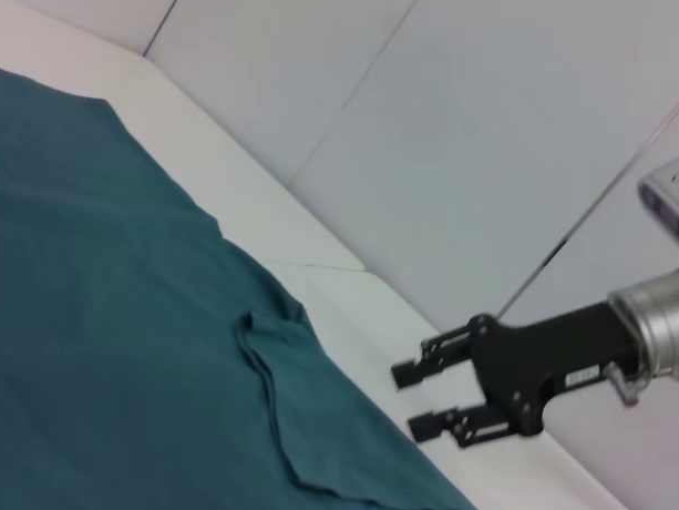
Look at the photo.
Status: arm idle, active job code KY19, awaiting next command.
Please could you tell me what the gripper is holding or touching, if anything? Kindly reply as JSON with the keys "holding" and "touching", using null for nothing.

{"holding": null, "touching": null}

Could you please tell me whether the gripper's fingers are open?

Yes, they are open.

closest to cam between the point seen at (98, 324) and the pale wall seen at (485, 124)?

point seen at (98, 324)

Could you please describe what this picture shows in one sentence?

A black two-fingered robot gripper reaches in from the right near a teal piece of cloth lying on a white surface, with pale panels behind.

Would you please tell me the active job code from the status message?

KY19

